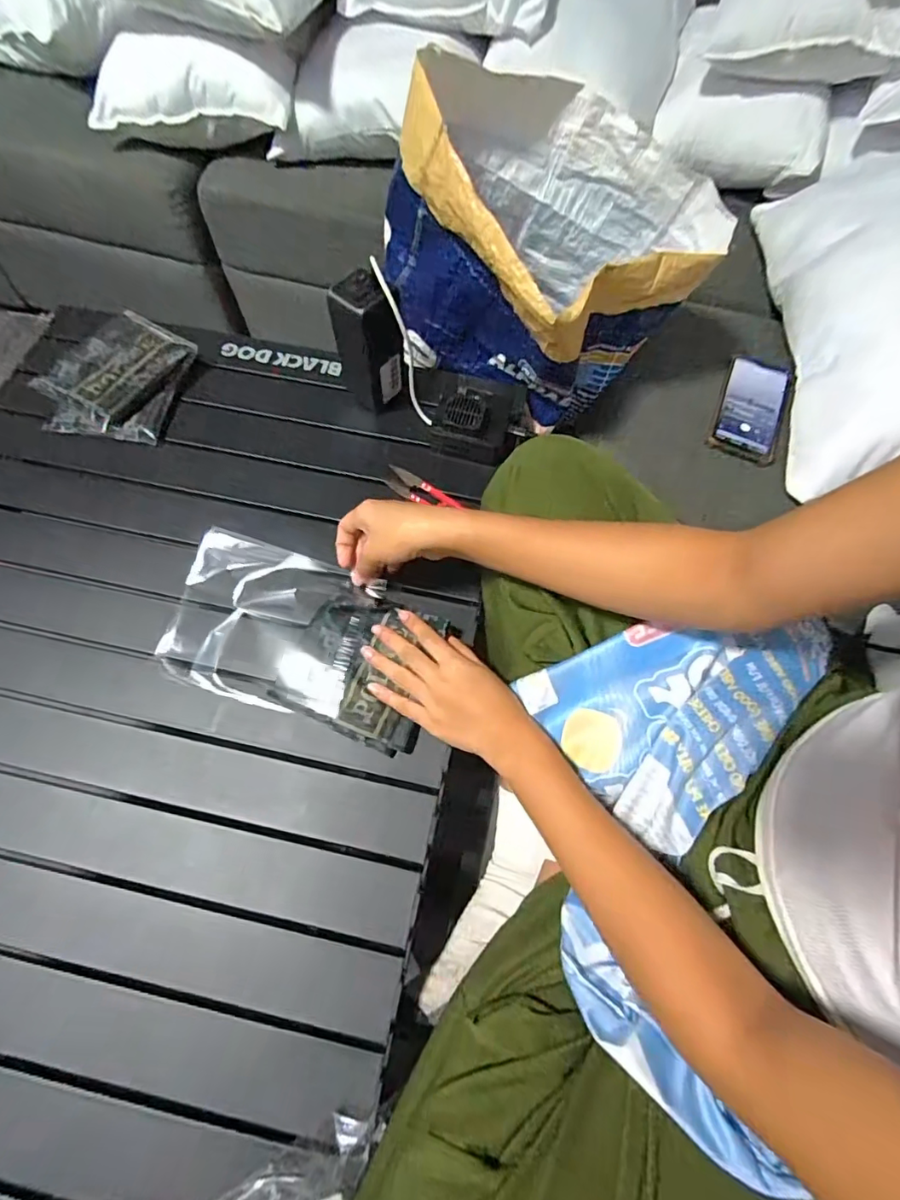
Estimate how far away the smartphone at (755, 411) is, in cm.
65.4
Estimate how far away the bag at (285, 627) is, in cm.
47.7
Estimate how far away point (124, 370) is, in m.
0.575
